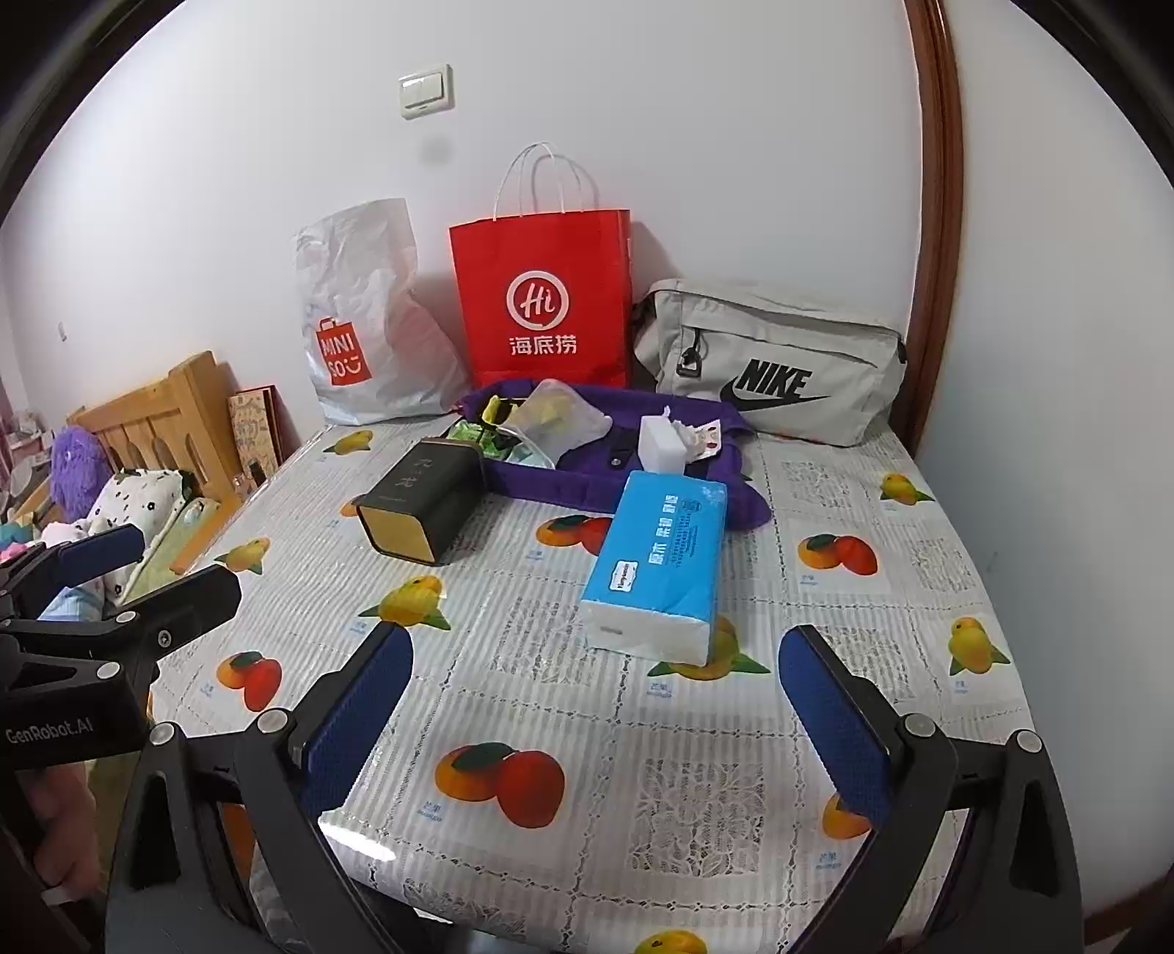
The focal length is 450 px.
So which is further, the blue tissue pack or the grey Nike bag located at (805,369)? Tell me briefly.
The grey Nike bag is further.
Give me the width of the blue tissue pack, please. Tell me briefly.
Best guess: 85 millimeters.
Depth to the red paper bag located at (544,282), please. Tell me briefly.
It's roughly 545 millimeters from the lens.
